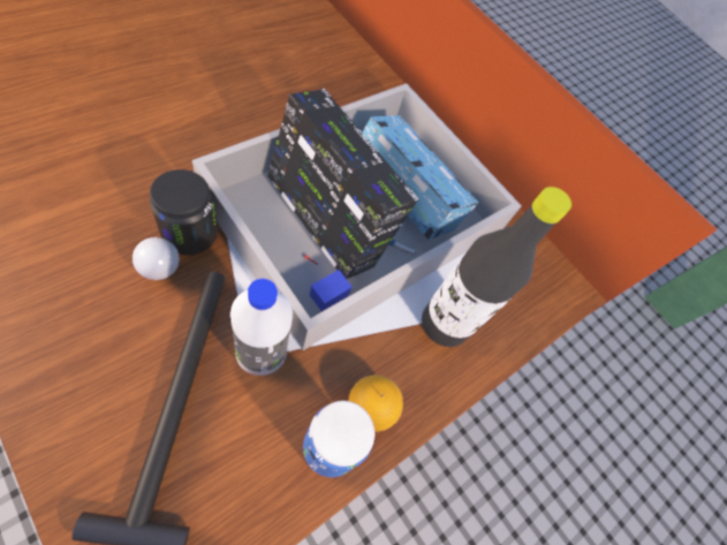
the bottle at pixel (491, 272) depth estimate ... 51.3 cm.
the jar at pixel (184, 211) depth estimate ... 58.5 cm.
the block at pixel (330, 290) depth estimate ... 64.9 cm.
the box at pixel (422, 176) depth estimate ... 71.0 cm.
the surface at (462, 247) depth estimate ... 72.1 cm.
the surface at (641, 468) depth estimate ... 141.9 cm.
